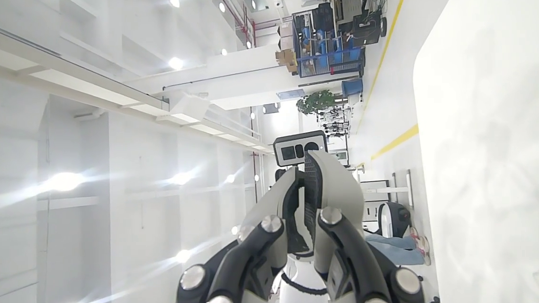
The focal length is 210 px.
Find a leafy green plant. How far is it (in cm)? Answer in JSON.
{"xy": [318, 100], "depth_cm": 597.2}
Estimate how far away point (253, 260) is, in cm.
7.7
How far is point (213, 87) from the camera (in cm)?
567.9
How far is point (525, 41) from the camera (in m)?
0.208
